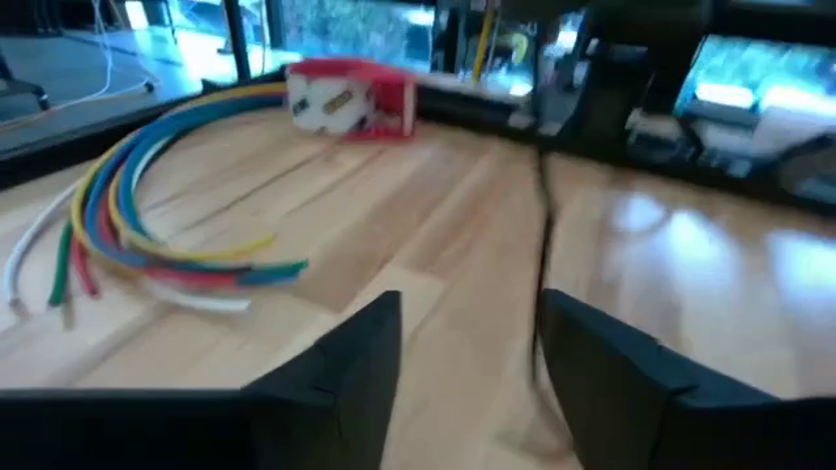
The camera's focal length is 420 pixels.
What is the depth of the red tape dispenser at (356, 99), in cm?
40.7
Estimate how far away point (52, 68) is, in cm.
304.6
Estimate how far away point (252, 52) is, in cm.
338.1
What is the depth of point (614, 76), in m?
0.370
